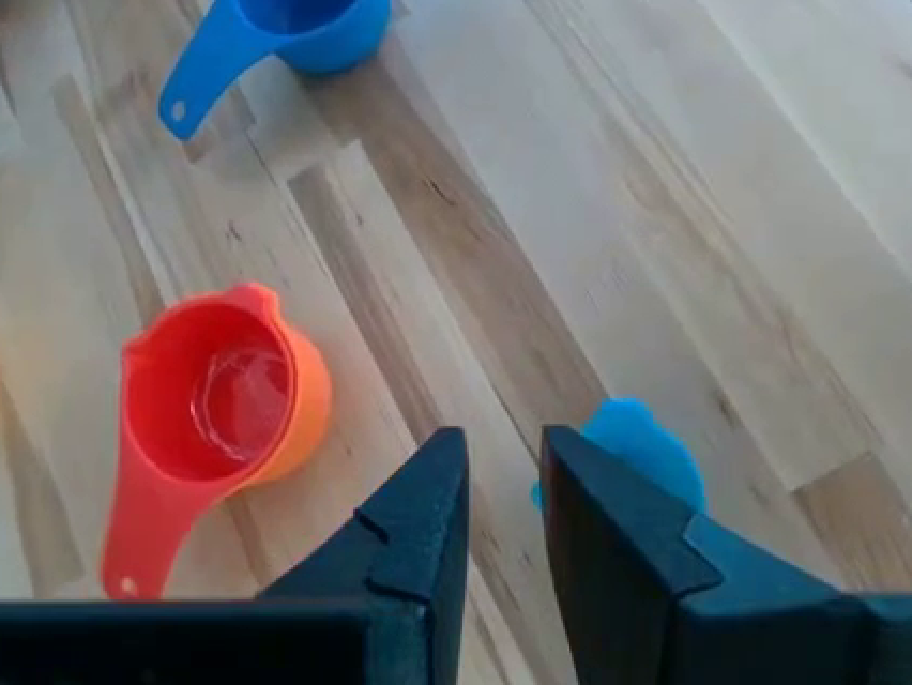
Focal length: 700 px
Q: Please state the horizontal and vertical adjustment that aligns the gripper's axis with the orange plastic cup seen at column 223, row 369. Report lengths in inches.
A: 4.6 left, 3.0 down
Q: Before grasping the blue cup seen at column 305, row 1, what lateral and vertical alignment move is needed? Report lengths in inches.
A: 3.4 left, 3.7 up
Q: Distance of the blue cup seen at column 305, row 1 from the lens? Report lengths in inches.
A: 14.4
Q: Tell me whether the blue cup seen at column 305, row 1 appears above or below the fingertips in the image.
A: above
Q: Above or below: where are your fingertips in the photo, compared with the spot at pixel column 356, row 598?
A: above
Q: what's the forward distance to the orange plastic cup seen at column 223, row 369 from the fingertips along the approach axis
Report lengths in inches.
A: 8.4
